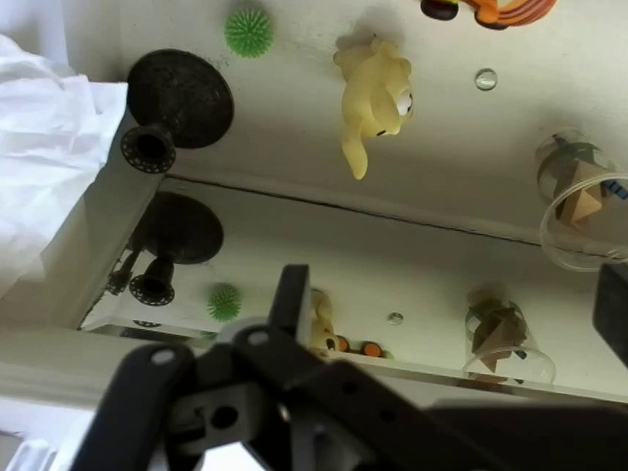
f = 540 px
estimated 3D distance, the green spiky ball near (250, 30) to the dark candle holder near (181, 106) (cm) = 10.4
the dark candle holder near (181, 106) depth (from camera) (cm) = 47.6
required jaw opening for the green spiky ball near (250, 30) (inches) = 1.5
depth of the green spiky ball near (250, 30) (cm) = 41.9
